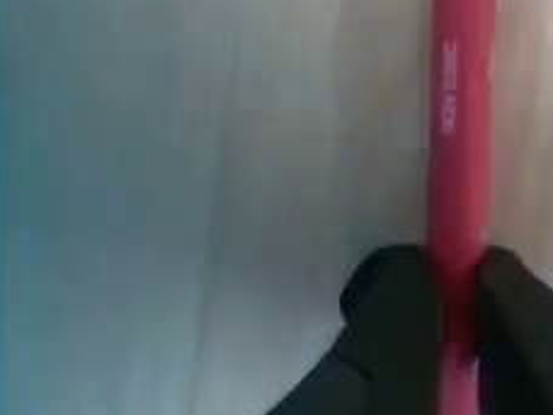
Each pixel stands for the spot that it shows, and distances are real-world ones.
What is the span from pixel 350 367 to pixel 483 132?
1.45 inches

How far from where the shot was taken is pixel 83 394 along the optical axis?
0.113 m

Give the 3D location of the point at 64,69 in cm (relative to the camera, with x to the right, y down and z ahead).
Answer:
(-2.6, -1.8, 10.1)

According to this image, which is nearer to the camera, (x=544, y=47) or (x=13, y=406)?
(x=544, y=47)

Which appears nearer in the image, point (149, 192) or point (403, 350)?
point (403, 350)

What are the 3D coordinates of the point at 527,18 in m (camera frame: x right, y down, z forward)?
(0.031, -0.023, 0.092)

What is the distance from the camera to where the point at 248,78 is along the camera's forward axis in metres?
0.098

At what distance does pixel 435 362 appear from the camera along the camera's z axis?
71 mm

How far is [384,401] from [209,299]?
0.153 ft

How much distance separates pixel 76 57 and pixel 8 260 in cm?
2.9

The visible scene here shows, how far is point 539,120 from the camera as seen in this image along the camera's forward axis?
0.095 m

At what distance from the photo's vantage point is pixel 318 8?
0.095 meters

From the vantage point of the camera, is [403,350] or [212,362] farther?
[212,362]

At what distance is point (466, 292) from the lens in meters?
0.097

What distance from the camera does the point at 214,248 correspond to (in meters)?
0.105

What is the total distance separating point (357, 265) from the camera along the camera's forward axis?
0.338 ft
